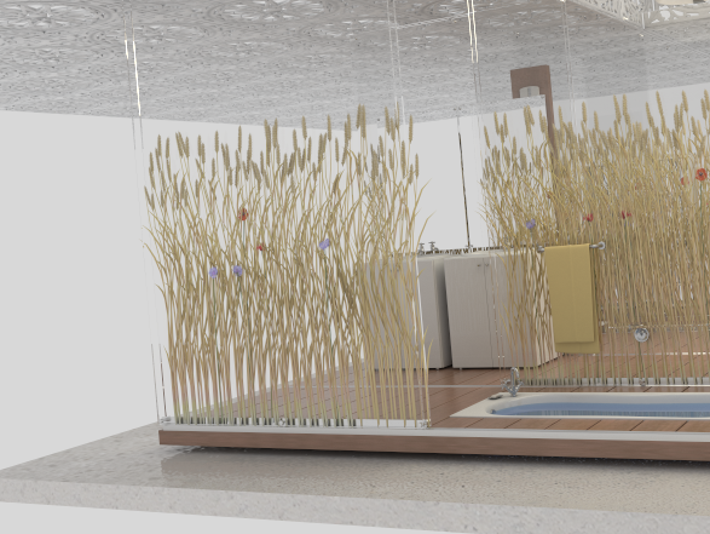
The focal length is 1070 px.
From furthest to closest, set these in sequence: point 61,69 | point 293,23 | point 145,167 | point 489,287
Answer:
point 61,69 > point 489,287 > point 145,167 > point 293,23

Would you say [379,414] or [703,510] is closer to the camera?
[703,510]

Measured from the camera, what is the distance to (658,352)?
620 cm

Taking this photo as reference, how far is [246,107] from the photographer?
19.8 ft

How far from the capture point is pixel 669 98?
6037 millimetres

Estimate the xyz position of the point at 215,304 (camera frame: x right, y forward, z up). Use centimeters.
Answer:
(-80, 626, -21)

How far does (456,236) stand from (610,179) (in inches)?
81.3

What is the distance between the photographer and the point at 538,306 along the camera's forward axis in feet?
21.5

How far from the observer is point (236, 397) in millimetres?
6236

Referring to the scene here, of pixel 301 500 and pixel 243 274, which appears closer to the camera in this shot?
pixel 301 500

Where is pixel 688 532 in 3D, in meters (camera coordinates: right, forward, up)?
(1.33, 4.26, -1.05)

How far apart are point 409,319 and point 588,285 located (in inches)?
51.3

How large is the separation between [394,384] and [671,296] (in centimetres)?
174

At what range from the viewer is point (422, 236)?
27.3ft

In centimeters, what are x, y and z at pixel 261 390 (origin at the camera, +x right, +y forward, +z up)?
(-52, 614, -69)

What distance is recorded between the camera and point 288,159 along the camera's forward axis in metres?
5.92

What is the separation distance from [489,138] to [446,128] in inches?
60.4

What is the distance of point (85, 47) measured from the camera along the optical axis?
922cm

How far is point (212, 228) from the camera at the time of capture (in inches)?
245

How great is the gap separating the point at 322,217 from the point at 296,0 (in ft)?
3.90

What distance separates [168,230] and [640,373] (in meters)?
2.90

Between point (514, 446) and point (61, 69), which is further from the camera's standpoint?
point (61, 69)

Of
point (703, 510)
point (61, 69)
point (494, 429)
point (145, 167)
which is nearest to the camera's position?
point (703, 510)
